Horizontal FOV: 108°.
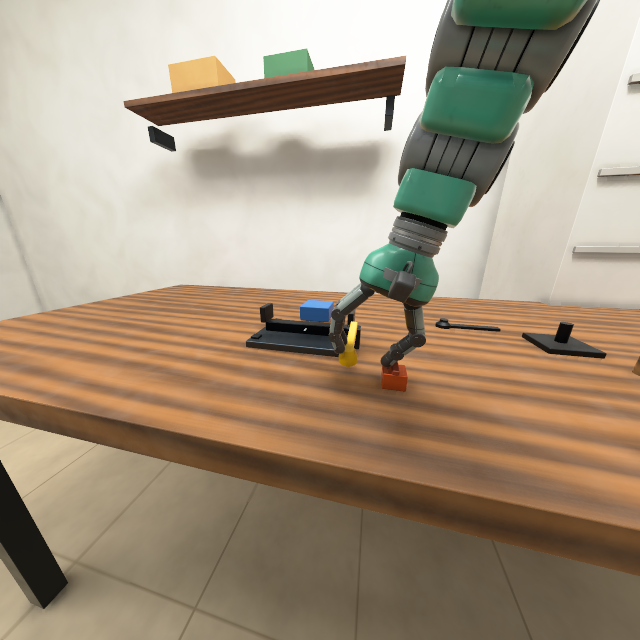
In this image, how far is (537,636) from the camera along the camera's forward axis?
651 millimetres

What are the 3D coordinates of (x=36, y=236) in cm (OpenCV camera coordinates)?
(-274.1, -80.7, 222.6)

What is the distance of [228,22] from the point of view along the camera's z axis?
4.525ft

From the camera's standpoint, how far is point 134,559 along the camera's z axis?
80.6cm

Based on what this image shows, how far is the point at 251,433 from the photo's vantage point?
25.6 cm

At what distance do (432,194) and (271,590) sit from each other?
44.92 inches

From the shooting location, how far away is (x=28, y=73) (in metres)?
1.754

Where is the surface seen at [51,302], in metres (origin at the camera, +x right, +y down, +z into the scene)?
(-2.865, -0.187, 2.457)

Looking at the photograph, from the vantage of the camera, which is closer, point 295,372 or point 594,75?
point 295,372

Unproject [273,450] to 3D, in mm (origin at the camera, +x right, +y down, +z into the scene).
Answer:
(-47, 133, 235)

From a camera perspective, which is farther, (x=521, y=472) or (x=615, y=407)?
(x=615, y=407)

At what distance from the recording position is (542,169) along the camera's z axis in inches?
35.66

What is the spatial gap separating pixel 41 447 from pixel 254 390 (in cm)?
178.6

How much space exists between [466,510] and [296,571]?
36.19 inches

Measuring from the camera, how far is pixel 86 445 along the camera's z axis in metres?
1.261

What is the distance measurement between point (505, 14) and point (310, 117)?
1.674 meters

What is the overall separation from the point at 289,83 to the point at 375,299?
1.123 m

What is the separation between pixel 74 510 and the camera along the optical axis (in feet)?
3.128

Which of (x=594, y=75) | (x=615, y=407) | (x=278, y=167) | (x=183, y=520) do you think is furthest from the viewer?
(x=278, y=167)

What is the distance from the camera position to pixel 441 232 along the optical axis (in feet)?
0.786

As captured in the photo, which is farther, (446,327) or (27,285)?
(27,285)

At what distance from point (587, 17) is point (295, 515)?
4.245 feet

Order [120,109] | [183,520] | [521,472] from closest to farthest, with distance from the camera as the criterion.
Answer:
1. [521,472]
2. [183,520]
3. [120,109]
